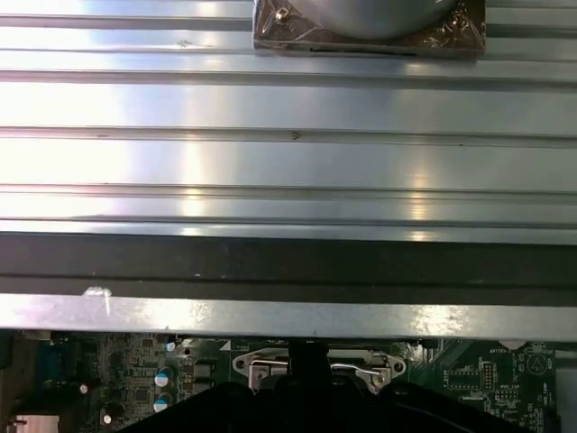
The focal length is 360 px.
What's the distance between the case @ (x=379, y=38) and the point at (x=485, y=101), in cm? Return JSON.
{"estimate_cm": 8.7}
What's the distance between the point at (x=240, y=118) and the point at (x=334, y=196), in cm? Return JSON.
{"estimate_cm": 8.5}
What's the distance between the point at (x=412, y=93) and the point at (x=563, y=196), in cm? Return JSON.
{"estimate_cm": 12.8}
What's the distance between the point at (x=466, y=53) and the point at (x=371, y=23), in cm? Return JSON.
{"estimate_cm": 7.2}
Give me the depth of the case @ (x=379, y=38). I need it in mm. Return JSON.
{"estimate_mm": 239}
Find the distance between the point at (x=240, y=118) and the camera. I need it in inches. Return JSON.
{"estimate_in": 9.7}
